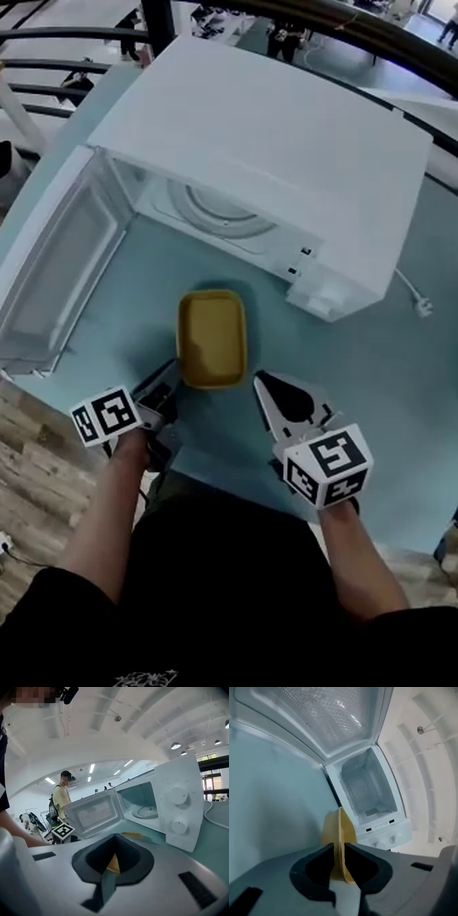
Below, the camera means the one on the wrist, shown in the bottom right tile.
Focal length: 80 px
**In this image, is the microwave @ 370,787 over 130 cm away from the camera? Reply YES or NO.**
NO

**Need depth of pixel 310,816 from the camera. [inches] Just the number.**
5.6

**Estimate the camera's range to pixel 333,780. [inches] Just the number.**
11.9

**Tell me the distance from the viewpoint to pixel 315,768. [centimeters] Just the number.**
24.0

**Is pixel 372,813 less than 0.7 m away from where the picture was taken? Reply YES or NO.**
YES

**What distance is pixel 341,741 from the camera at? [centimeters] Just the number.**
20.3

